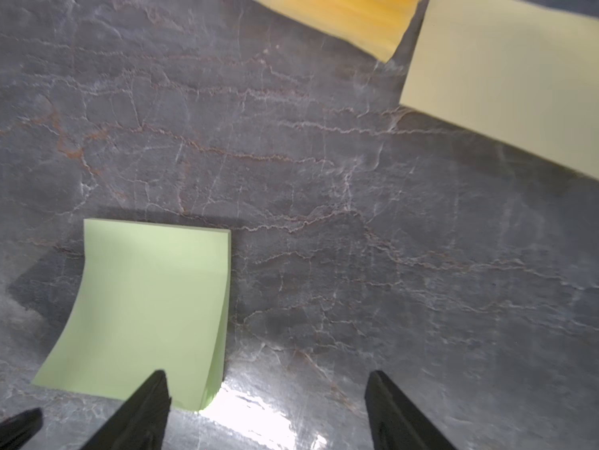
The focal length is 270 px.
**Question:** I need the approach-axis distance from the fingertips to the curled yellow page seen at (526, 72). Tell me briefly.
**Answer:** 8.6 cm or so.

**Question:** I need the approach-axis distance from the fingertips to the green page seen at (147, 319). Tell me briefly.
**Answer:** 4.4 cm or so.

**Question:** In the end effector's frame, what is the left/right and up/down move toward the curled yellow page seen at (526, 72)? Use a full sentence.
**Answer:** It's 12.4 cm right and 9.4 cm up in the gripper's frame.

